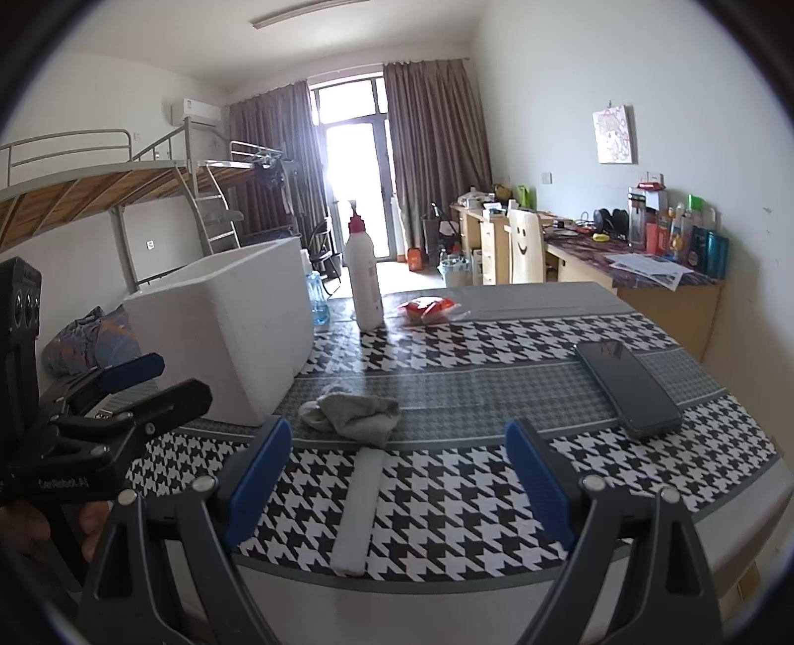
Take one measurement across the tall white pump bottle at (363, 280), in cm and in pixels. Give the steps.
Real size ≈ 18.4 cm
Edge pixels: (353, 208), (371, 332)
Size in the image = √((371 - 353)² + (332 - 208)²) = 125 px
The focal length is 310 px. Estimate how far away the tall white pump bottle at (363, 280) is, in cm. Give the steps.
Distance from the camera = focal length · real size / size in the image = 310 · 18.4 / 125 = 45.6 cm
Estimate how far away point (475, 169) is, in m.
3.25
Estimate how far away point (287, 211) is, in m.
3.20
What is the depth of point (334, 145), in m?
3.31
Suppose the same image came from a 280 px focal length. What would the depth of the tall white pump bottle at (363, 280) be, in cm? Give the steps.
Distance from the camera = focal length · real size / size in the image = 280 · 18.4 / 125 = 41.2 cm
